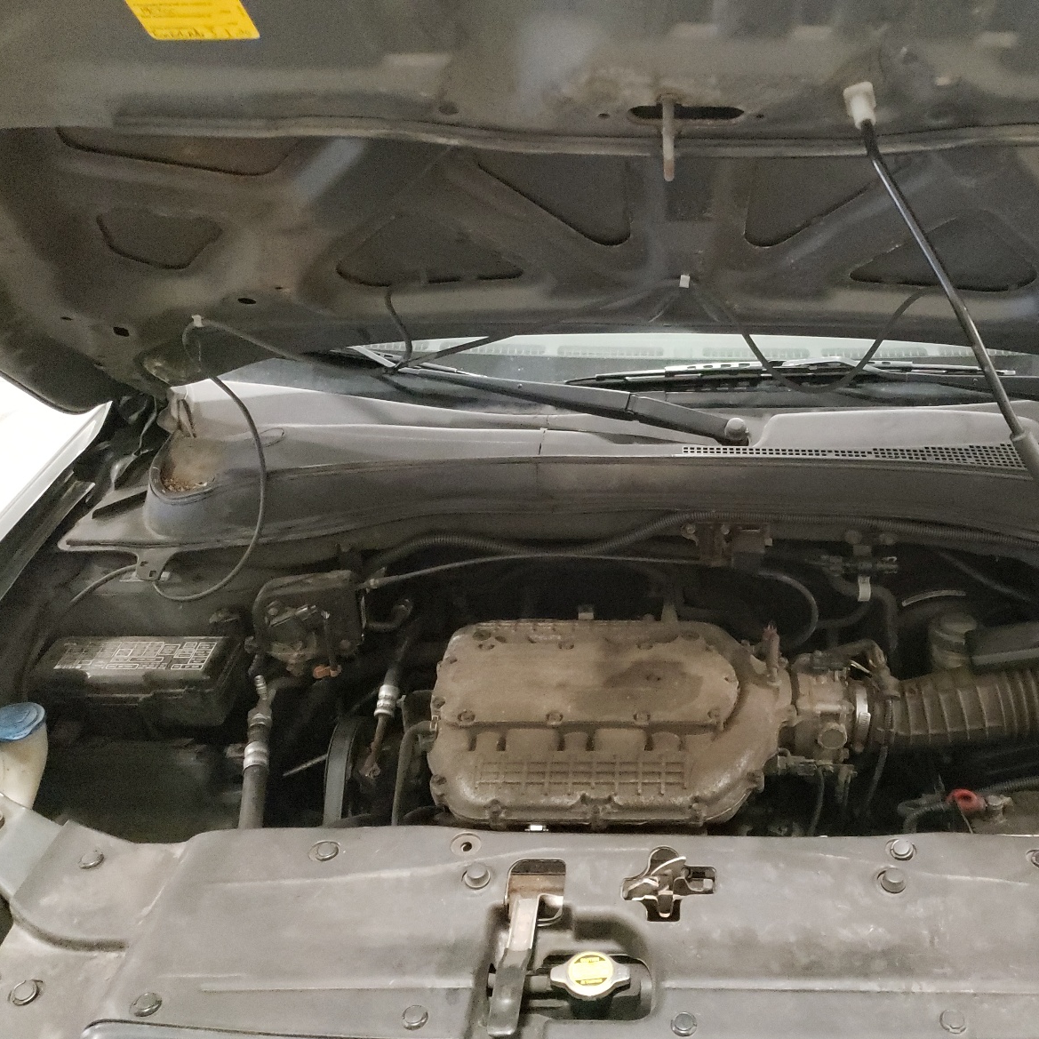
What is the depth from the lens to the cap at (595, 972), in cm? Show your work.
Edge pixels: (550, 975), (630, 975)
Real size across the line of sight ≈ 6.3 cm
Size in pixels = 630 − 550 = 80 px
Focal length ≈ 1070 px
Distance from the camera = focal length × real size ÷ size in pixels = 1070 × 6.3 ÷ 80 = 84.3 cm
